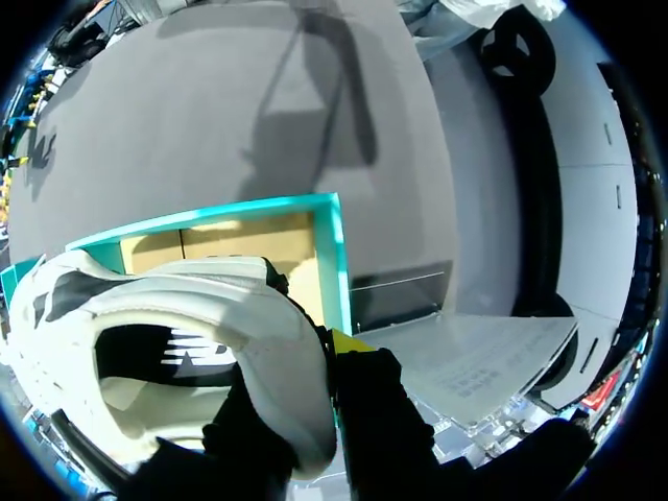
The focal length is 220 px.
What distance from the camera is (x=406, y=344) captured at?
10.37 inches

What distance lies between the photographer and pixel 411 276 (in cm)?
37.6

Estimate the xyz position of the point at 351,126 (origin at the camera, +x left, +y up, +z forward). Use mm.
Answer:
(-41, 201, 322)

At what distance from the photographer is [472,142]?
1.235m

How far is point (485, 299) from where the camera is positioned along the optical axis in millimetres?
1412

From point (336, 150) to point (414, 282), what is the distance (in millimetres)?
266

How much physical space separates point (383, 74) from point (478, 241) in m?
1.444

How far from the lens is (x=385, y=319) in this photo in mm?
377

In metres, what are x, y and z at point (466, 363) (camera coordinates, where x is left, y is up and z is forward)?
(-0.133, -0.108, 0.159)

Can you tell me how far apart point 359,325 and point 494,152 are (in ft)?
5.944

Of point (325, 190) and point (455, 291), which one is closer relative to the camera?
point (325, 190)

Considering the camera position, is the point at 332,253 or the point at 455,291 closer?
the point at 332,253

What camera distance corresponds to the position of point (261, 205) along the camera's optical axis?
0.179 metres

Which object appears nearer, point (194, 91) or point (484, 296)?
point (194, 91)

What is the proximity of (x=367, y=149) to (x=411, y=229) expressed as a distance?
0.154 metres

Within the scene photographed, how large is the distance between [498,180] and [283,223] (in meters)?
1.803

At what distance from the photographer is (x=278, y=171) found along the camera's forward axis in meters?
0.312

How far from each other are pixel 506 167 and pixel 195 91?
206.1 cm

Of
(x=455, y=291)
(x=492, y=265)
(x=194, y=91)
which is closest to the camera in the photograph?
(x=194, y=91)

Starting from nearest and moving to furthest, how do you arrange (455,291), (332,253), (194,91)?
(332,253) < (194,91) < (455,291)

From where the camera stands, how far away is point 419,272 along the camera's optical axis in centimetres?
37.8

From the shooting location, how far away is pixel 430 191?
0.363m

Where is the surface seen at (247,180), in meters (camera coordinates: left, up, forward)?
(0.117, 0.104, 0.305)
